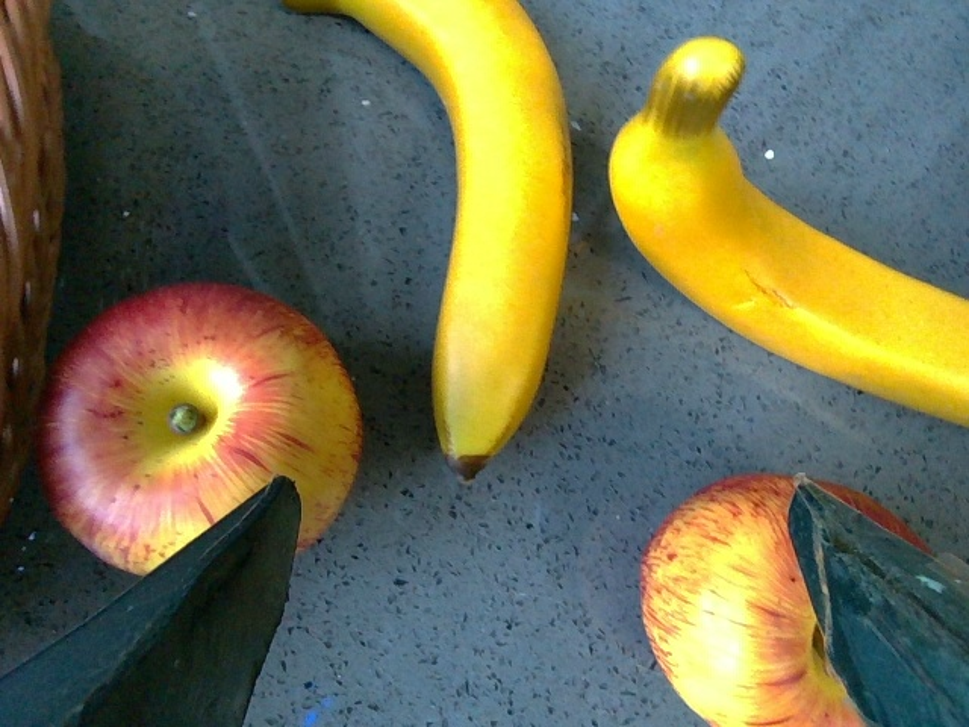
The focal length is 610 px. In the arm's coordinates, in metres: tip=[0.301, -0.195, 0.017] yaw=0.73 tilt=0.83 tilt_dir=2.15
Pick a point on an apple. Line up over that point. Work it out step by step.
Apple: at (200, 390)
Spot straight below the gripper: (452, 524)
Gap right in the picture ≈ -0.067 m
Gap up in the picture ≈ 0.025 m
Picture right, in the arm's axes = (cos(yaw), sin(yaw)) = (cos(0.73), sin(0.73)) = (0.745, 0.667)
Picture up, in the arm's axes = (-sin(yaw), cos(yaw)) = (-0.667, 0.745)
Move = gap right × picture right + gap up × picture up = -0.067 × (0.745, 0.667) + 0.025 × (-0.667, 0.745) = (-0.067, -0.026) m
New position = tip + move = (0.301, -0.195) + (-0.067, -0.026) = (0.234, -0.221) m
Length of the move = √((-0.067)² + (-0.026)²) = 0.072 m
Lined up already (within 0.02 m)? 0.072 ≥ 0.02, so no
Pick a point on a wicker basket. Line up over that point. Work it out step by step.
Wicker basket: at (32, 135)
Spot straight below the gripper: (452, 524)
Gap right in the picture ≈ -0.108 m
Gap up in the picture ≈ 0.078 m
Picture right, in the arm's axes = (cos(yaw), sin(yaw)) = (cos(0.73), sin(0.73)) = (0.745, 0.667)
Picture up, in the arm's axes = (-sin(yaw), cos(yaw)) = (-0.667, 0.745)
Move = gap right × picture right + gap up × picture up = -0.108 × (0.745, 0.667) + 0.078 × (-0.667, 0.745) = (-0.132, -0.014) m
New position = tip + move = (0.301, -0.195) + (-0.132, -0.014) = (0.169, -0.209) m
Length of the move = √((-0.132)² + (-0.014)²) = 0.133 m
Lined up already (within 0.02 m)? 0.133 ≥ 0.02, so no
